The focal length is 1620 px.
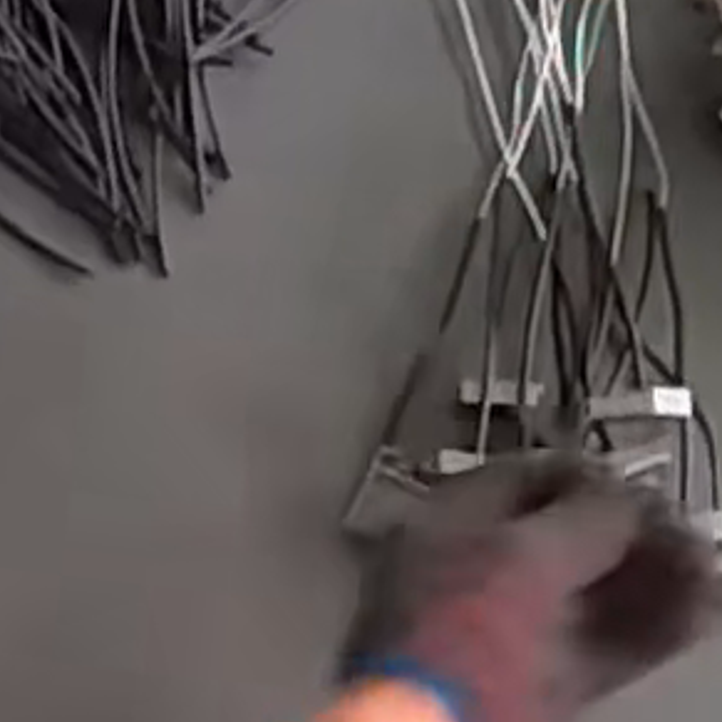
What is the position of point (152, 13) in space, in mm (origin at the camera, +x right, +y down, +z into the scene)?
(-105, -176, 808)

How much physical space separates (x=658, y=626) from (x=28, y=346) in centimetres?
32.2

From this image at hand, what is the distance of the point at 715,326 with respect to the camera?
0.710m

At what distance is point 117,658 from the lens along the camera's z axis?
0.687 m

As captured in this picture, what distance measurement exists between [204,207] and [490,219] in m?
0.135

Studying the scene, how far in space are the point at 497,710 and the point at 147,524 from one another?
24.7 cm

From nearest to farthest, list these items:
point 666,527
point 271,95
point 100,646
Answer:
point 666,527
point 100,646
point 271,95

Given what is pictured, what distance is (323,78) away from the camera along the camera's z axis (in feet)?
2.639

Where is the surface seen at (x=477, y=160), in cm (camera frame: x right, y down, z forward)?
(5.6, -9.7, 78.1)

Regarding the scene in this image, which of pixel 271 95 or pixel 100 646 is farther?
pixel 271 95

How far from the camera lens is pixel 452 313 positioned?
2.403 feet

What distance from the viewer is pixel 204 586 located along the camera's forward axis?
698 millimetres

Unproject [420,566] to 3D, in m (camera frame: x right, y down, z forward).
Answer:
(0.018, 0.065, 0.519)

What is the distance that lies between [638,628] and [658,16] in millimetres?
363

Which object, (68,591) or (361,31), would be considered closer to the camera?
(68,591)

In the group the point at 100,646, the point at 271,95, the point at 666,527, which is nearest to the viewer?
the point at 666,527

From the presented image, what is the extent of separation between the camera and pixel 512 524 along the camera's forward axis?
534mm

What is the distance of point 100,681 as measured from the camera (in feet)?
2.240

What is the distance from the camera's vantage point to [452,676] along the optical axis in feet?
1.615

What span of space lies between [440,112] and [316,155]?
6.5 cm

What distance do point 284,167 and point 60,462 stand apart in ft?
0.596

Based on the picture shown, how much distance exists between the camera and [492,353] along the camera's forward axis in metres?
0.715
